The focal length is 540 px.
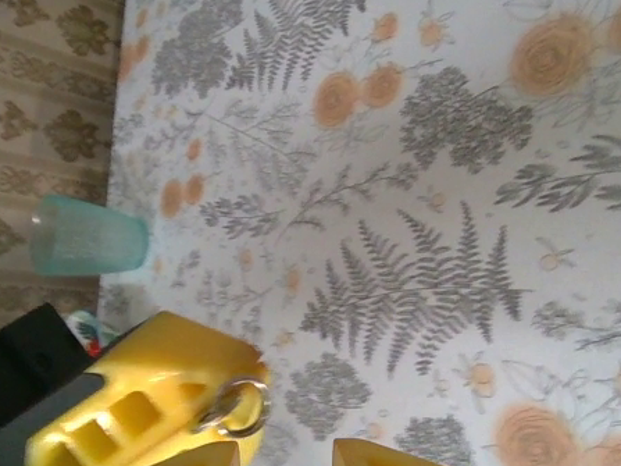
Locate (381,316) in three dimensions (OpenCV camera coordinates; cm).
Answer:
(4.3, 5.2, 33.5)

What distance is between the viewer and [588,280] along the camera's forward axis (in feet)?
0.84

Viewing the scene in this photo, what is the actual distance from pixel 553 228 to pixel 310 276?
16.6 cm

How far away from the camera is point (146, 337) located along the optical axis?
140 mm

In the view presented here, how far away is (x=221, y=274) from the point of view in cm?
45.6

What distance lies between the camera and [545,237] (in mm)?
274

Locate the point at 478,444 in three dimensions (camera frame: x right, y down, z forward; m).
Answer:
(0.088, 0.110, 0.282)

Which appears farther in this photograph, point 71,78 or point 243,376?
point 71,78

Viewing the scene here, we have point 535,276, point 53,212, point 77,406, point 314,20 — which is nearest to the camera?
point 77,406

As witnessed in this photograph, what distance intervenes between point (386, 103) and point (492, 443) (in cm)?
21.1

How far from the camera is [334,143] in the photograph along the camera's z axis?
1.257ft

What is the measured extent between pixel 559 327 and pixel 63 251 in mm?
404

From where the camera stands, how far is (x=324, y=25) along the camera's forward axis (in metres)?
0.41

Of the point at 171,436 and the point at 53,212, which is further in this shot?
the point at 53,212

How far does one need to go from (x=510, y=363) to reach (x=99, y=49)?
2.184 feet

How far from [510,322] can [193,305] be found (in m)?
0.29

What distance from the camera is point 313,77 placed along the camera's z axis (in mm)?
407

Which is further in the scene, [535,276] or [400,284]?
[400,284]

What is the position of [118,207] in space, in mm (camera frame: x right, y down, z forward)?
(-218, -28, 607)

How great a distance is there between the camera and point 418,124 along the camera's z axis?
13.23 inches

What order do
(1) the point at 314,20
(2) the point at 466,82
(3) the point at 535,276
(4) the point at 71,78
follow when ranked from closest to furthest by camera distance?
1. (3) the point at 535,276
2. (2) the point at 466,82
3. (1) the point at 314,20
4. (4) the point at 71,78

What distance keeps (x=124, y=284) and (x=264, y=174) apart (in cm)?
24.3

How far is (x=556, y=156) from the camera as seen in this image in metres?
0.28
